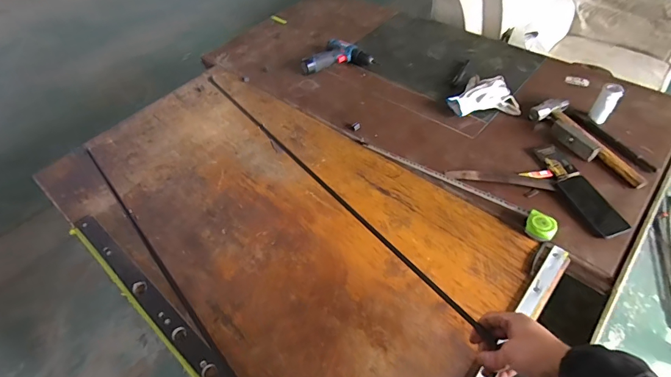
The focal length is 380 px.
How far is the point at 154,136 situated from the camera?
1123mm

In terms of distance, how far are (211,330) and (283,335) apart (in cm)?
14.0

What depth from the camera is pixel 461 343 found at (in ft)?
2.23

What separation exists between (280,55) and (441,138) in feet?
2.12

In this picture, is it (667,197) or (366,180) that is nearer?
(366,180)

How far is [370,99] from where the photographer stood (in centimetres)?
113.8

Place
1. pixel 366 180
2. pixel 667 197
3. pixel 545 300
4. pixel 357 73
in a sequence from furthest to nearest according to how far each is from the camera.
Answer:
1. pixel 667 197
2. pixel 357 73
3. pixel 366 180
4. pixel 545 300

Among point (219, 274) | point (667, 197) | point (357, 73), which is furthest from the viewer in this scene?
point (667, 197)

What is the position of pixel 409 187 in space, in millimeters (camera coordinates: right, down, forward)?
(178, -2, 918)

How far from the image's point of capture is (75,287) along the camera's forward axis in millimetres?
1620

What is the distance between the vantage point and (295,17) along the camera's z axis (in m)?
1.44

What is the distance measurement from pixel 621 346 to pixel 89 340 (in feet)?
6.66

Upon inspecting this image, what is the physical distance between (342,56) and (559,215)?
2.624 feet

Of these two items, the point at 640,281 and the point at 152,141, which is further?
the point at 640,281

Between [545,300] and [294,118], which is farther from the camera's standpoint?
[294,118]

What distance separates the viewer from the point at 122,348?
1.48 metres

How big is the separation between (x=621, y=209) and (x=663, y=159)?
0.647ft

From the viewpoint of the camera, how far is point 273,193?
3.080ft

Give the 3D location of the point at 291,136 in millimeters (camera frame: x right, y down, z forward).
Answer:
(-123, -145, 1052)

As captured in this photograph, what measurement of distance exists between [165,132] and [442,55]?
0.93 metres

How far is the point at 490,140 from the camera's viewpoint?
39.42 inches

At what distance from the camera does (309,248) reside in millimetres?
836

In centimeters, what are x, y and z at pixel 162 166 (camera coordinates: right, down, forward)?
(-47.1, -6.1, 103.2)
